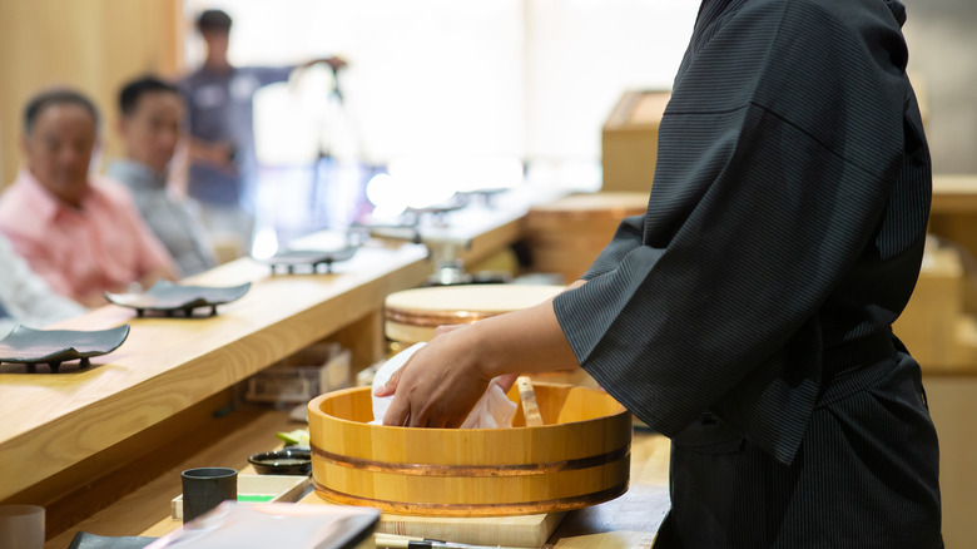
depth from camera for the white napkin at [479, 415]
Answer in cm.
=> 198.3cm
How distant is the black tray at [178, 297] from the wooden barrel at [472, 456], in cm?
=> 89.4cm
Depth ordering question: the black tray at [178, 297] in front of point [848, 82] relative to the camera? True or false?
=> false
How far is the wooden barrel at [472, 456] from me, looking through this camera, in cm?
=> 186.0cm
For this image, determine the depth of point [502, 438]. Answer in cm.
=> 186.3cm
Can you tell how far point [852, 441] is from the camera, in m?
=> 1.884m
